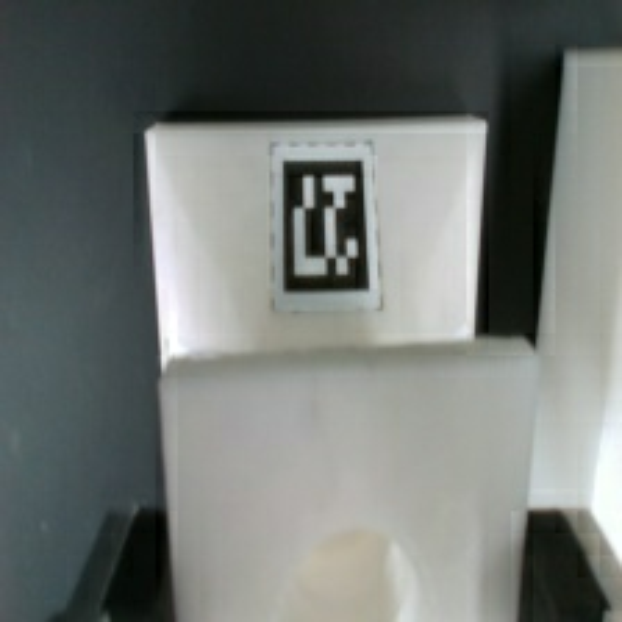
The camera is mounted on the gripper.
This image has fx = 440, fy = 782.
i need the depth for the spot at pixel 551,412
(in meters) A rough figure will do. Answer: Approx. 0.13 m
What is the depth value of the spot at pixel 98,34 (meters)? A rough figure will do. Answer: Approx. 0.11 m
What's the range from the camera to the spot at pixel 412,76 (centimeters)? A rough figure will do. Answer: Approx. 12 cm
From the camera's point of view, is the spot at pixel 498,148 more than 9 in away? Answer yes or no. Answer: No
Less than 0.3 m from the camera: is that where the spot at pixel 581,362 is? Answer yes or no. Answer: Yes
